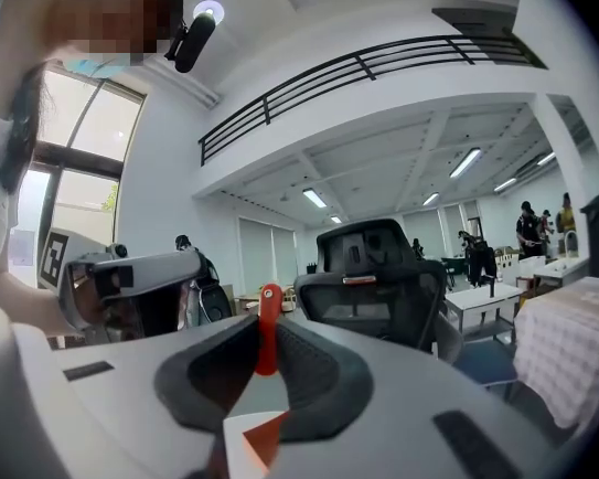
Query: As seen in the photo, which lies farther from the camera: point 391,151 or point 337,100? Tell me briefly.
Result: Point 391,151, I'd say.
Query: Need depth of point 210,145 from the camera. Tell me briefly.
Result: The depth is 8.6 feet.
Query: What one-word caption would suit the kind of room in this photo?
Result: Workspace
Query: Next: the point seen at 267,326 or point 175,178, which is closer to the camera? Tell me briefly.
Result: the point seen at 267,326
Query: What's the camera depth reading for point 202,99? Tell me briefly.
Result: About 8.5 feet from the camera.
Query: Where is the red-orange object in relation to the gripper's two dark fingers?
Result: It is between the tips of the two dark fingers.
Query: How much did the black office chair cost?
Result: I can't tell the chair's price from the photo.
